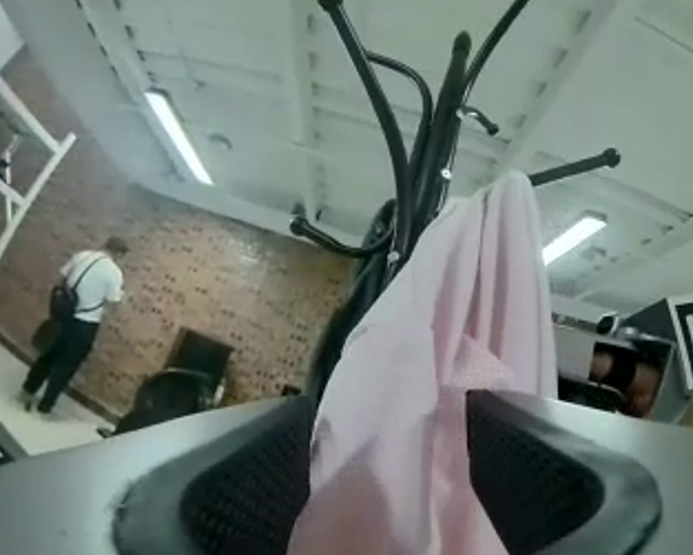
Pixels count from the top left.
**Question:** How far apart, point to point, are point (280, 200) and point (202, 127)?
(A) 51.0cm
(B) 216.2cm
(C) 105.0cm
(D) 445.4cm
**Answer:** (C)

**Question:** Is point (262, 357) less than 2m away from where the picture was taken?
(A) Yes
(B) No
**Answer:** (B)

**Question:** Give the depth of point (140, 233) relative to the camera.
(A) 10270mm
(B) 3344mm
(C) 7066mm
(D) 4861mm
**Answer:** (B)

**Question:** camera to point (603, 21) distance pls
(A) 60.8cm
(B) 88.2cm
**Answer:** (B)

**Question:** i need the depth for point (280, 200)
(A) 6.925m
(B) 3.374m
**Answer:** (B)

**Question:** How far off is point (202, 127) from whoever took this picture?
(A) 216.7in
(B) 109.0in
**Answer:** (B)

